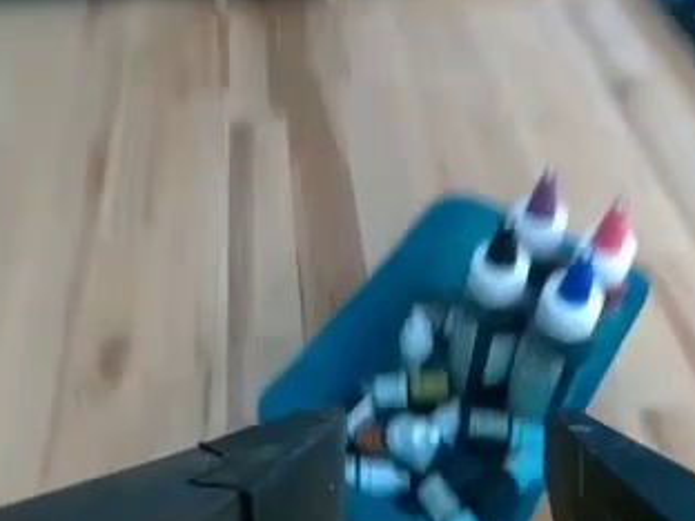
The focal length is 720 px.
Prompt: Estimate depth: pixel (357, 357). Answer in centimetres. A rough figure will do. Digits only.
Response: 38

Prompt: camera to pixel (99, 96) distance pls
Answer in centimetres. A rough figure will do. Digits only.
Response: 60

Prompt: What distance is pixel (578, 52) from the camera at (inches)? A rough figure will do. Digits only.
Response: 25

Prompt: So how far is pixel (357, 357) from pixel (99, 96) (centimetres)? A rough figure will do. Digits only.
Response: 35

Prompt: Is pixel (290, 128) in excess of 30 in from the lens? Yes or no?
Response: no

